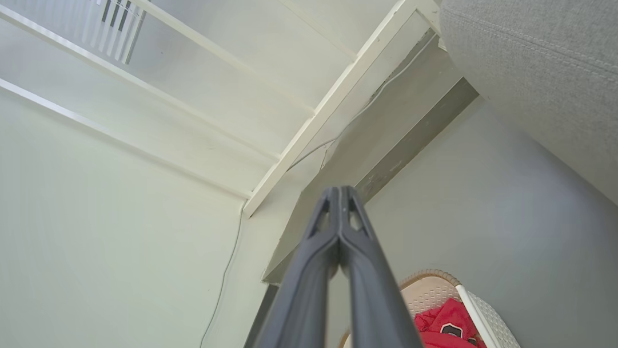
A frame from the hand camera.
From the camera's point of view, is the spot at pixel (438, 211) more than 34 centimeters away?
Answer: Yep
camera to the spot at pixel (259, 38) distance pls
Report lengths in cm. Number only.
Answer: 88.4
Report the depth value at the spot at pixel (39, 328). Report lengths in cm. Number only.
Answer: 74.8
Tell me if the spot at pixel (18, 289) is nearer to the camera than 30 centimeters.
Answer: Nope
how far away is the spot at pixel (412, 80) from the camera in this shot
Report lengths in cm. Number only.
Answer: 77.1
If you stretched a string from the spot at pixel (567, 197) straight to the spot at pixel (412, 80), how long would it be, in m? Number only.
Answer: 0.495
